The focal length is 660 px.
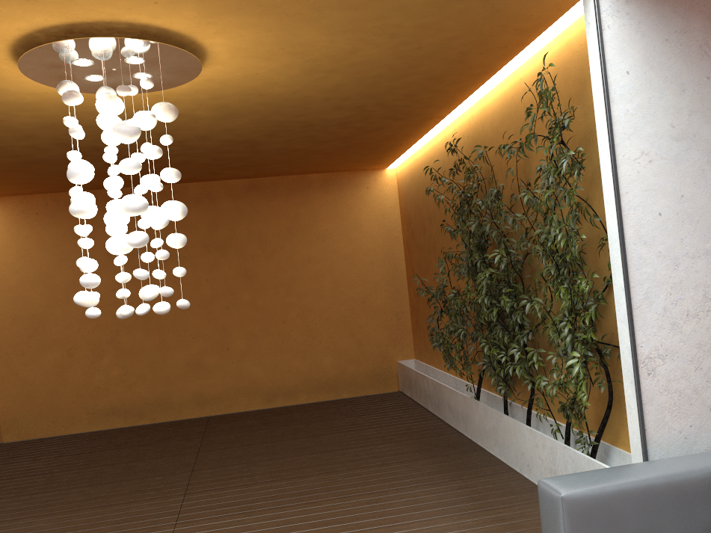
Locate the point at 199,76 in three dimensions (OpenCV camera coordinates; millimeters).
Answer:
(-1024, -1251, 4371)

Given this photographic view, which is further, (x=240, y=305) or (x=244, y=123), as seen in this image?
(x=240, y=305)

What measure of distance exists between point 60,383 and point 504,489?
19.4ft

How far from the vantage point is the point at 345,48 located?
410 cm

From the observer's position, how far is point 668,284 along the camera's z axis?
332 cm

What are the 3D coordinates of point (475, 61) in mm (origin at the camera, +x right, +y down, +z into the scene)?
(837, -1433, 4625)

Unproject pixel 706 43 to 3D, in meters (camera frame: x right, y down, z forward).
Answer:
(1.81, -1.15, 3.40)

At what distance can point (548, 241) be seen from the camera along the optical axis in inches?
161

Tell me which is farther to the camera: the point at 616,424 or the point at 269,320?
the point at 269,320

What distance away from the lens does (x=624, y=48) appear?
10.9 feet

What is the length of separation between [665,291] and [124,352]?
6.80 metres

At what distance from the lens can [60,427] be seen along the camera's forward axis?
8.22 metres

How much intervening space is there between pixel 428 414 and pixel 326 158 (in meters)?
3.15

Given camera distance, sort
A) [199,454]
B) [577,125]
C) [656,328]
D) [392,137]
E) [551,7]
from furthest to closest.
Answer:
[392,137], [199,454], [577,125], [551,7], [656,328]

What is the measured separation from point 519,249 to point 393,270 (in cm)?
418

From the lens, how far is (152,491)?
5.42 meters

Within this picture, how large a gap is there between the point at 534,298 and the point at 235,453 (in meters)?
3.42

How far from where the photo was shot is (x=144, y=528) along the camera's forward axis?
4575 millimetres

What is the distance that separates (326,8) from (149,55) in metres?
1.04

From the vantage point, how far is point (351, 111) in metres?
5.69

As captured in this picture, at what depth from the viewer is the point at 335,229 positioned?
8.83m

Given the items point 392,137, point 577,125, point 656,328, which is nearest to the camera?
point 656,328

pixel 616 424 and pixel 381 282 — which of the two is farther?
pixel 381 282
